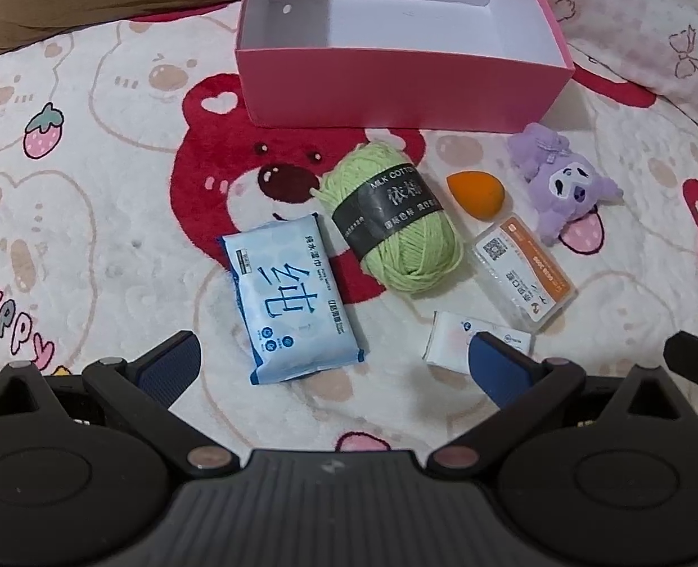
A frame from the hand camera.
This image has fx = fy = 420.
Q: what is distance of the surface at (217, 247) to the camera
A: 33.4 centimeters.
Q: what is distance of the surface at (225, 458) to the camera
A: 6.5 centimeters.
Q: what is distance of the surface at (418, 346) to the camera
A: 32.1 centimeters.
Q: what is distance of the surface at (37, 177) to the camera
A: 34.6 centimeters.
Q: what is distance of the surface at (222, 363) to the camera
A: 30.6 centimeters.
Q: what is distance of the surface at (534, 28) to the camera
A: 33.4 centimeters.
